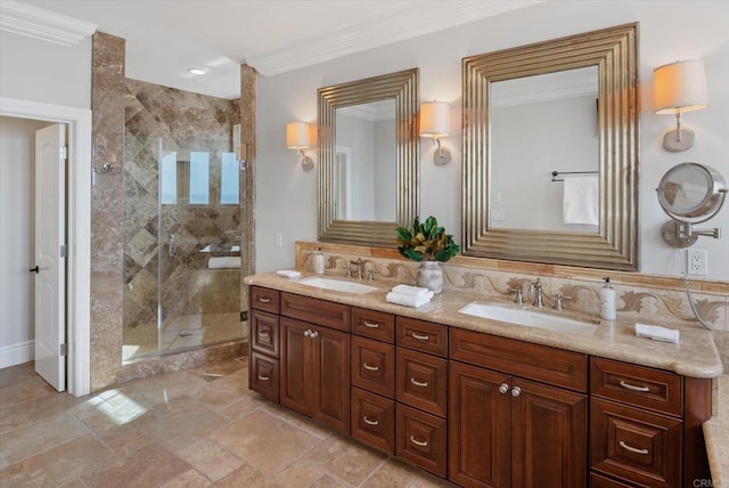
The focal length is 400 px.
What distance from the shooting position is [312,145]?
3252mm

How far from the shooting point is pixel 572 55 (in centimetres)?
211

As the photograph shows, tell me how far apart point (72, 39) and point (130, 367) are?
2536mm

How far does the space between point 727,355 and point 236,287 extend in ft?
12.2

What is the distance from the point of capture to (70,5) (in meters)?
2.63

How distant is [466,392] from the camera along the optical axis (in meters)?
1.92

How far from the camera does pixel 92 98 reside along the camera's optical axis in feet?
9.98

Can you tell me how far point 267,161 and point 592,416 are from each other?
3055mm

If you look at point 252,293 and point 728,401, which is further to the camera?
point 252,293

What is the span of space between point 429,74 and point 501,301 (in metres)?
1.51

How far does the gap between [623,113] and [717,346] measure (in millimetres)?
1151

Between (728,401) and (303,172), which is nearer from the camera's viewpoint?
(728,401)

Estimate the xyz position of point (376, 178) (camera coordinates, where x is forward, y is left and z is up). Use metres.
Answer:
(2.90, -0.09, 0.47)

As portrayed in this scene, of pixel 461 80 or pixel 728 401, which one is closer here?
pixel 728 401

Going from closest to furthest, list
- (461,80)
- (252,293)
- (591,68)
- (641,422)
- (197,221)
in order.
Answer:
(641,422)
(591,68)
(461,80)
(252,293)
(197,221)

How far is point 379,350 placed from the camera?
223 cm

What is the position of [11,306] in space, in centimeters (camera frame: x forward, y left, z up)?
(365, 320, -56)

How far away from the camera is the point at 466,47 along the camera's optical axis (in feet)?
8.09

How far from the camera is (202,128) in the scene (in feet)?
16.3

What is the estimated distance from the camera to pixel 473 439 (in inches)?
75.3

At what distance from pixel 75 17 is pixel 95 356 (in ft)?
8.09

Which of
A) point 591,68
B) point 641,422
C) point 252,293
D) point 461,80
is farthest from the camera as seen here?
point 252,293

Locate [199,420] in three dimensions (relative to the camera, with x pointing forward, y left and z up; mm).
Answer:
(2725, 1116, -1193)
